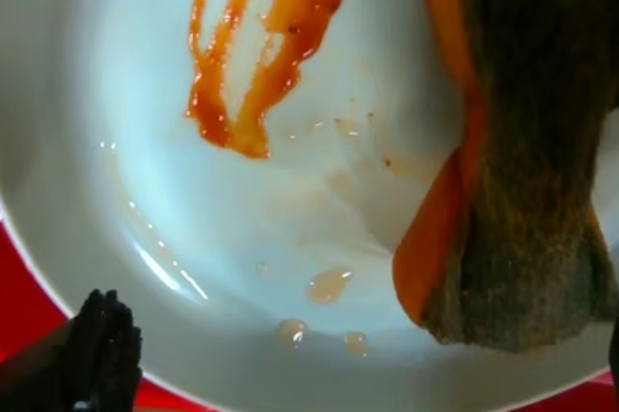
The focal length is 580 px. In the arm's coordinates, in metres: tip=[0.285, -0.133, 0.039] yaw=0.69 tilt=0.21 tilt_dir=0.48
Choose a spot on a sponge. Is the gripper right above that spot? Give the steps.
Sponge: pixel (559, 126)
Spot straight below the gripper: (326, 168)
Error right in the image ≈ 0.039 m
Error up in the image ≈ 0.026 m
Image right, in the arm's axes = (cos(yaw), sin(yaw)) = (cos(0.69), sin(0.69)) = (0.771, 0.637)
Image up, in the arm's axes = (-sin(yaw), cos(yaw)) = (-0.637, 0.771)
Move = error right × image right + error up × image up = 0.039 × (0.771, 0.637) + 0.026 × (-0.637, 0.771) = (0.014, 0.045) m
Target = tip + move = (0.285, -0.133) + (0.014, 0.045) = (0.299, -0.088) m
Distance to move = √(0.014² + 0.045²) = 0.047 m
Lined up (within 0.02 m)? 0.047 ≥ 0.02, so no
